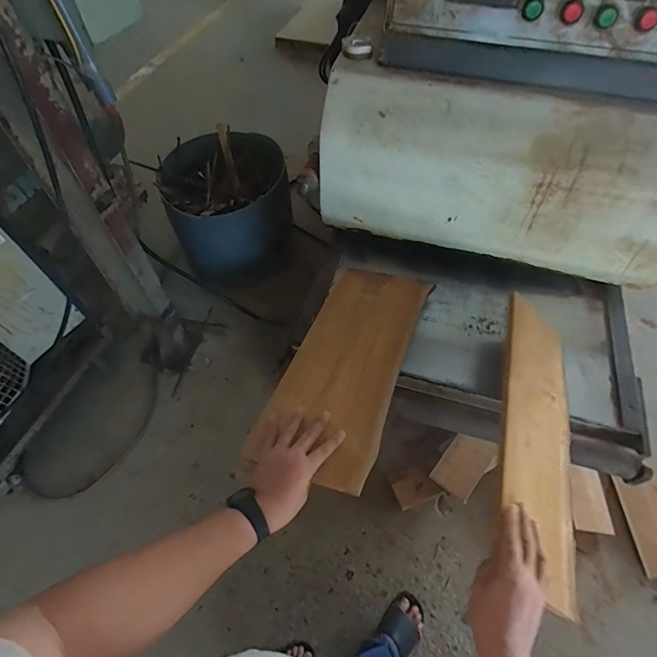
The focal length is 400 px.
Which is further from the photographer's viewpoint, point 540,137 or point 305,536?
point 305,536

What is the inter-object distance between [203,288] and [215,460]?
80.9 centimetres

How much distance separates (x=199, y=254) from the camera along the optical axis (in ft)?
5.904

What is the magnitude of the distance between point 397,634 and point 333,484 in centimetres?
89.4

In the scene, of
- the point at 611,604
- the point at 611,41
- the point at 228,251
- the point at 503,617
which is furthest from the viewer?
the point at 228,251

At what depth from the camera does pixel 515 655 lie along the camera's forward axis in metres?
0.420

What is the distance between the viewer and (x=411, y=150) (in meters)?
0.752

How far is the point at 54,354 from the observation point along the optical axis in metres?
1.499

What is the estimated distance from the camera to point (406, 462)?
1.429 m

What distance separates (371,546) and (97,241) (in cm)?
139.2

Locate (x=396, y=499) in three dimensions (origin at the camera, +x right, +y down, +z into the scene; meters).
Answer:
(0.240, 0.604, 1.396)

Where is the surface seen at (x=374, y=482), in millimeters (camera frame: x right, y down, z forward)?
(166, 555, 1427)

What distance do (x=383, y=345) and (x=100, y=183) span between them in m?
0.926

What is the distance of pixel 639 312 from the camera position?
6.461 feet

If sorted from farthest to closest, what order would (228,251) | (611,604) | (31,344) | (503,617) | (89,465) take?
1. (228,251)
2. (89,465)
3. (31,344)
4. (611,604)
5. (503,617)

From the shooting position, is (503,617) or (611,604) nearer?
(503,617)

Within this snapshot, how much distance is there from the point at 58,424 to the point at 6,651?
4.984ft

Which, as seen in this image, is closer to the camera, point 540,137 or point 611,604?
point 540,137

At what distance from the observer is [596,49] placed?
0.672 meters

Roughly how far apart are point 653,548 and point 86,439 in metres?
2.129

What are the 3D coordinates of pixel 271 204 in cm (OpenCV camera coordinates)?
(-25.7, -55.9, 177.7)

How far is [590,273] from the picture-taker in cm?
85.6

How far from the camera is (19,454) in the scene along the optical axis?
52.78 inches
